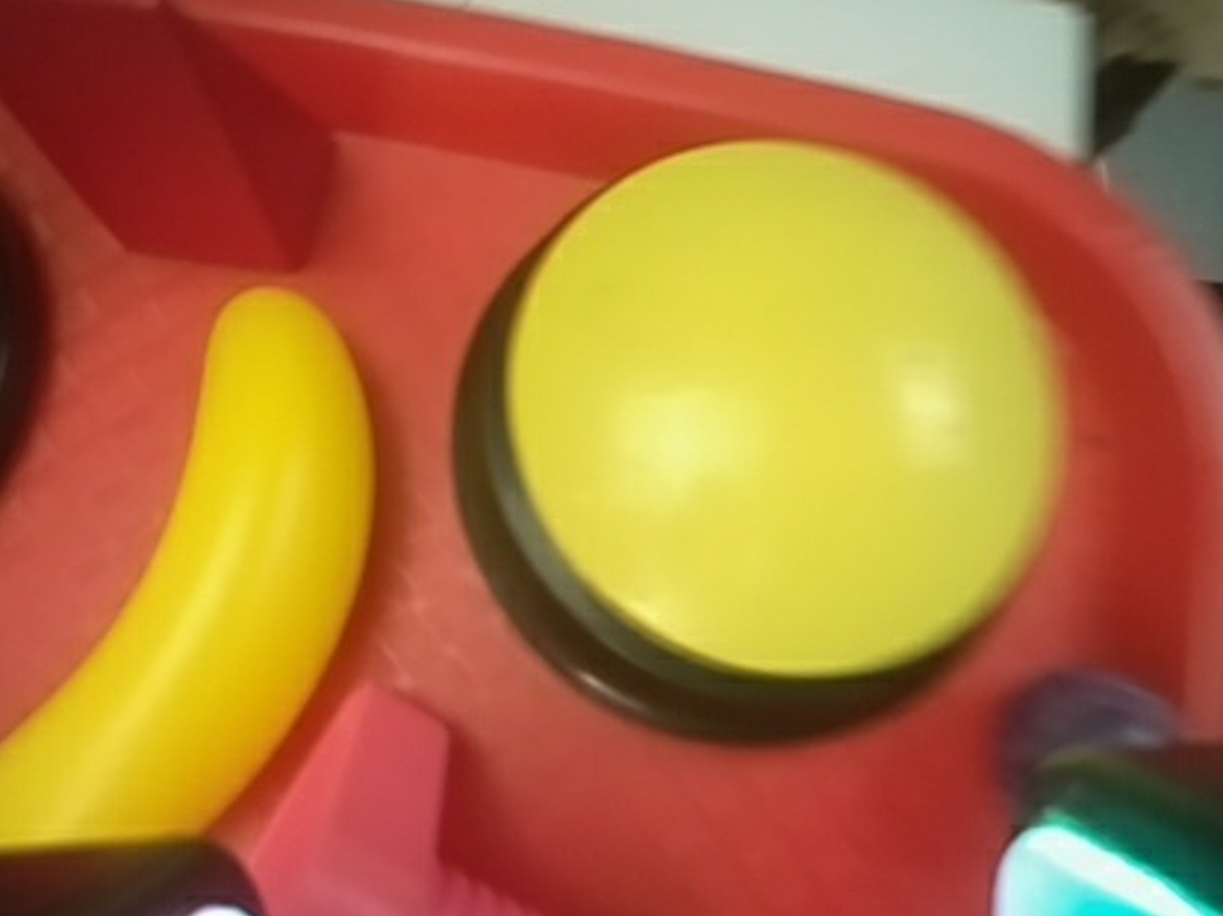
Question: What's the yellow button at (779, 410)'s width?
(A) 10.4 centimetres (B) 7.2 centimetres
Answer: B

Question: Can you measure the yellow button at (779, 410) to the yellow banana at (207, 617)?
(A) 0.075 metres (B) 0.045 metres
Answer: A

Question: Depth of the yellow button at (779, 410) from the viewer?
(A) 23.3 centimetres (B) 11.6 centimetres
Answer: B

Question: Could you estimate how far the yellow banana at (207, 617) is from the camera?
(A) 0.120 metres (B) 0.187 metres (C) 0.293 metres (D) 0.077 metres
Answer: A

